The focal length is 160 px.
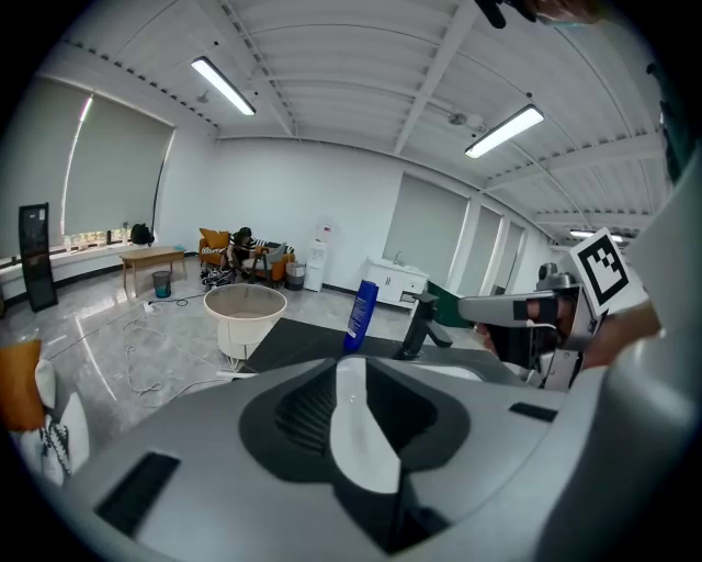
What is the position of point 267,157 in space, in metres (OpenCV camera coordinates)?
(-1.566, -2.283, 2.453)

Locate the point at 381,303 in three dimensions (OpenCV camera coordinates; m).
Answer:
(0.538, 0.422, 2.957)

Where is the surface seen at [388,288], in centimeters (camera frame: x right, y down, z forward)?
(59.0, 12.4, 257.4)

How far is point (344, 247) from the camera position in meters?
2.881

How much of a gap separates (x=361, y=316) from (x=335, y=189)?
2816 mm

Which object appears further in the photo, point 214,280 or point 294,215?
point 294,215

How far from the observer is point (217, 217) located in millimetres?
2675

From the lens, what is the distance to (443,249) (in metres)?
2.996

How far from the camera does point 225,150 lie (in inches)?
92.01

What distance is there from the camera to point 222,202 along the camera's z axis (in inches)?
102.59

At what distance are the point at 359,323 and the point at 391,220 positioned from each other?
273.2cm

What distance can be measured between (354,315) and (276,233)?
2923 mm

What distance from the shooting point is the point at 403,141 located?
1.929 meters

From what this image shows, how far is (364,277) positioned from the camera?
9.844 feet

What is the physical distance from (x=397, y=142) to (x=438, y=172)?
3.505 feet

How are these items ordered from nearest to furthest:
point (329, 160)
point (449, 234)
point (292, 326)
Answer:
1. point (292, 326)
2. point (329, 160)
3. point (449, 234)

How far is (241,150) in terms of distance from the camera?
237.6cm

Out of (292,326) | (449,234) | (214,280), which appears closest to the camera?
(292,326)

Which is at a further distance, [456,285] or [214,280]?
[456,285]

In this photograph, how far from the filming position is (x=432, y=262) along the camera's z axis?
3.057 meters

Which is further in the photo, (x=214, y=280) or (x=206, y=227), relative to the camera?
(x=206, y=227)

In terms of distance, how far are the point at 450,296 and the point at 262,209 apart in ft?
11.791

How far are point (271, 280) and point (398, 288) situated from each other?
2.032 m
